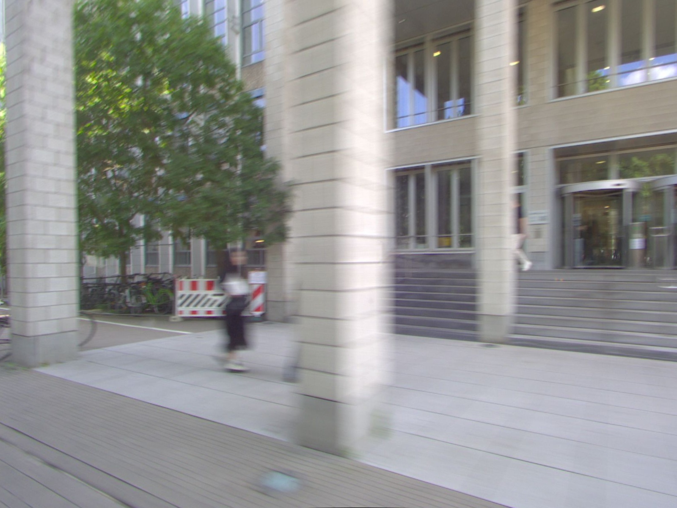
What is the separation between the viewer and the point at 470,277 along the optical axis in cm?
1010

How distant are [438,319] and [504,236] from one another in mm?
2271

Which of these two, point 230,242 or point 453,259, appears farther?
point 453,259

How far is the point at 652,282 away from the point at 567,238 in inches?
187

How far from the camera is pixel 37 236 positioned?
6207 mm

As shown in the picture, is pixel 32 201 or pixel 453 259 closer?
pixel 32 201

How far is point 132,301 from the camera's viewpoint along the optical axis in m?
12.8

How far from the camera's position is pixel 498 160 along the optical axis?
7633 mm

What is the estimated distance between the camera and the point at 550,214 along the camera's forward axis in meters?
11.9

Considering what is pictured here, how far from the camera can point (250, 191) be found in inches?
403

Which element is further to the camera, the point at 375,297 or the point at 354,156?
the point at 375,297

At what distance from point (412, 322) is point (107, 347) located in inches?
232

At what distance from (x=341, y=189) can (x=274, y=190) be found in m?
7.57

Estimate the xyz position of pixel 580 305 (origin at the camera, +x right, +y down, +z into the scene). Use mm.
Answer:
(4750, 969, 7928)

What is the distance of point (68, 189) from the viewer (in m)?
6.52

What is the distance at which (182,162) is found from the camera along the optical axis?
32.1 feet

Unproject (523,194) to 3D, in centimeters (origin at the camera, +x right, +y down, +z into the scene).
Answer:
(575, -177, 1267)

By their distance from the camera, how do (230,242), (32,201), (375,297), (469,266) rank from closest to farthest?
(375,297) < (32,201) < (230,242) < (469,266)

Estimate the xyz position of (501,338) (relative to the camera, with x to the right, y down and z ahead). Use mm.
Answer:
(3036, 1514, 7554)

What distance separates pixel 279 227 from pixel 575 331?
6.78 metres

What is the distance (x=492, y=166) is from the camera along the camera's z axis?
7672mm

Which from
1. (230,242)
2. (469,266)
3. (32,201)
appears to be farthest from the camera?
(469,266)

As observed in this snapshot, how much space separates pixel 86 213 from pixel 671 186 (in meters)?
16.1
